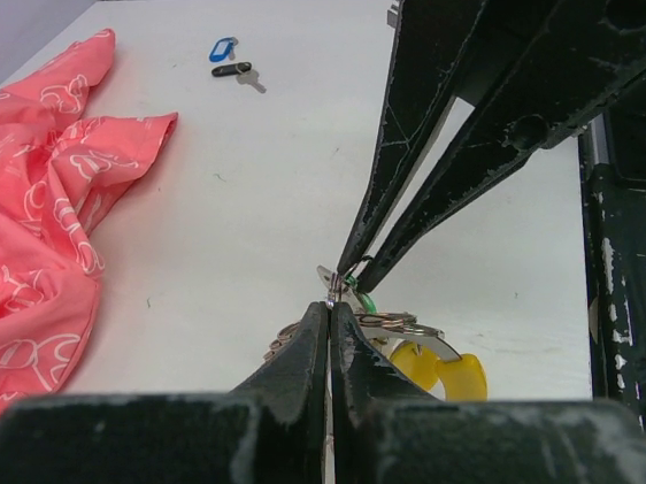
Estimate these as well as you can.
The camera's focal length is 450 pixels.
Question: Now determine: point (189, 374) or point (400, 246), which is farther from the camera? Answer in JSON.
Answer: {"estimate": "point (189, 374)"}

Question: Guess how far point (204, 319) is from the lens. Report lengths in inches. Answer in JSON.
Answer: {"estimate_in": 12.8}

Question: Which sits further from the lens, point (513, 64) or point (445, 321)? Answer in JSON.
Answer: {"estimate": "point (445, 321)"}

